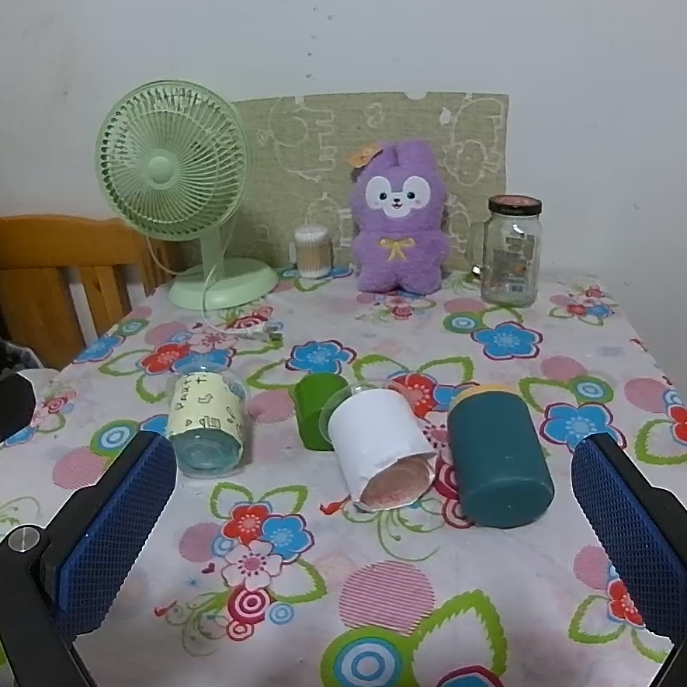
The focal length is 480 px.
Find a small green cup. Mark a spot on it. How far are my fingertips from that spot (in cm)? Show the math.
Where the fingertips would meet: pixel (376, 432), depth ≈ 12.9 cm
Small green cup: pixel (314, 390), depth ≈ 38.7 cm
Ahead = object depth - fingertip depth = 38.7 - 12.9 = 25.8 cm
Right of the fingertips ≈ -4.9 cm
Down from the fingertips ≈ 3.7 cm
Straight-line distance = √(ahead² + right² + down²) = √(25.8² + (-4.9)² + 3.7²) = 26.5 cm
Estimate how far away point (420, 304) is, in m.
0.65
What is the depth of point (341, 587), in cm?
26.2
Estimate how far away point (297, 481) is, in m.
0.35
